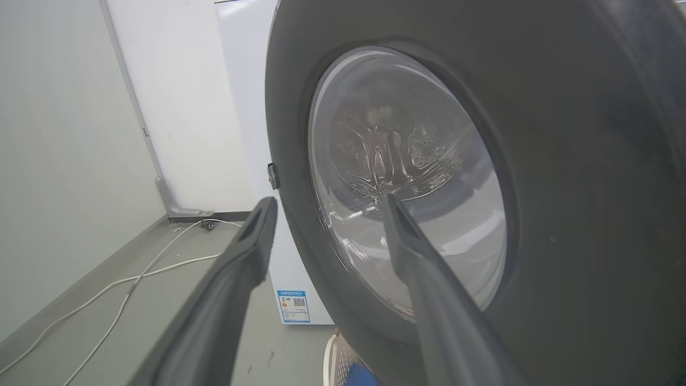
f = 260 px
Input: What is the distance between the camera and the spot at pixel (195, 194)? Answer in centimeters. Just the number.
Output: 123.0
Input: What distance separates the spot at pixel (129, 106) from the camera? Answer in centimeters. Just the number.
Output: 103.6
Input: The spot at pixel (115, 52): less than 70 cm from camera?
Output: No
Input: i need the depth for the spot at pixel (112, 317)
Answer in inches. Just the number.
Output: 30.7
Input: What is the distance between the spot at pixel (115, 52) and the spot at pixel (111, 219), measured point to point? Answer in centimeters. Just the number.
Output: 63.5
